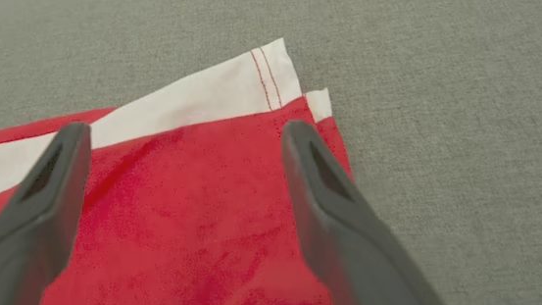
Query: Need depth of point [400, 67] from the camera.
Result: Approximately 25.1 centimeters.
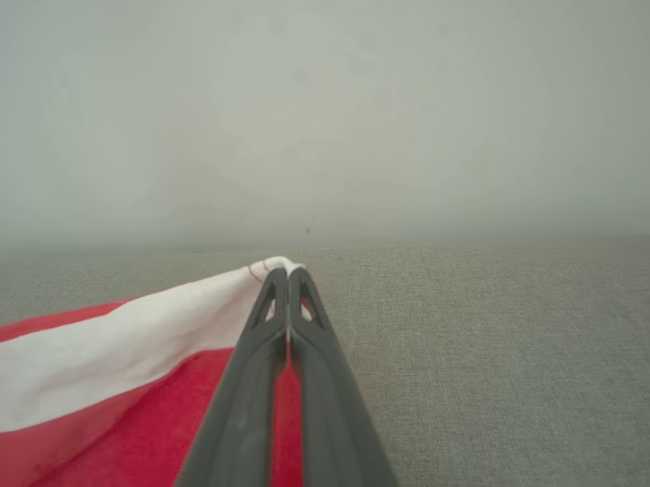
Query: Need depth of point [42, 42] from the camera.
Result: Approximately 29.9 centimeters.
